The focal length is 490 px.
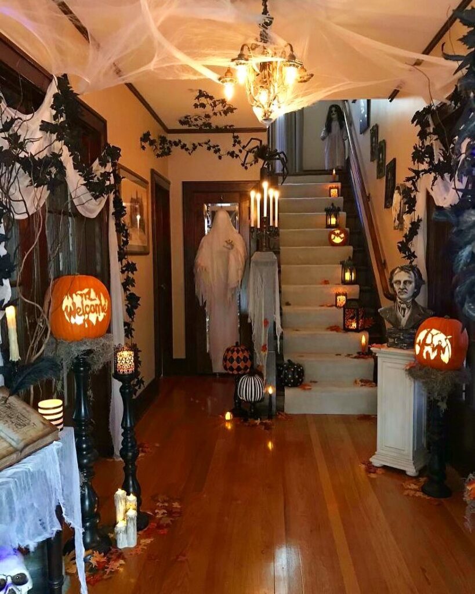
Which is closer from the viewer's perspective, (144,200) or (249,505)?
(249,505)

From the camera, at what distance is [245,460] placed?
3.43 metres

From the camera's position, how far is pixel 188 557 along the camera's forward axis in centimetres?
236

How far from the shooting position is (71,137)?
224cm

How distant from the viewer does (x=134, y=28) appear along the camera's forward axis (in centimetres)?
231

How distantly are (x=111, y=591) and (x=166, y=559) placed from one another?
1.01ft

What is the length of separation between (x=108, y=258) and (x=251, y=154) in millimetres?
2638

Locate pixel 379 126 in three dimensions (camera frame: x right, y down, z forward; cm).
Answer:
(145, -174, 505)

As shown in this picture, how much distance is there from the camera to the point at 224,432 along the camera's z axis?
13.0ft

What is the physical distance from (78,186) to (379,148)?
3426 millimetres

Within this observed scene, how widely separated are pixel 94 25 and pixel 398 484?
124 inches

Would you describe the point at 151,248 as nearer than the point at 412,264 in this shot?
No

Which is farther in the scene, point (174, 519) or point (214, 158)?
point (214, 158)

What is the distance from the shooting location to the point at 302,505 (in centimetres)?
284

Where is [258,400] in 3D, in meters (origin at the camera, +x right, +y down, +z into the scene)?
(0.18, 0.88, 4.19)

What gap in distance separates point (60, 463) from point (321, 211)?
540cm

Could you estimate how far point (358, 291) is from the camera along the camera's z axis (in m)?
5.36

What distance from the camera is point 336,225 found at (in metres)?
6.19

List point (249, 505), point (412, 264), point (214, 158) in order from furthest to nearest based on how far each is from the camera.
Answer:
point (214, 158), point (412, 264), point (249, 505)

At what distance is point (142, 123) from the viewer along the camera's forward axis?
14.6 ft

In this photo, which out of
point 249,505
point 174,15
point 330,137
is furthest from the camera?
point 330,137

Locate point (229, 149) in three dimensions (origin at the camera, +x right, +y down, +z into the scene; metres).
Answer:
(-0.08, -1.65, 5.53)

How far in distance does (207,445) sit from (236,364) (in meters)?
1.14
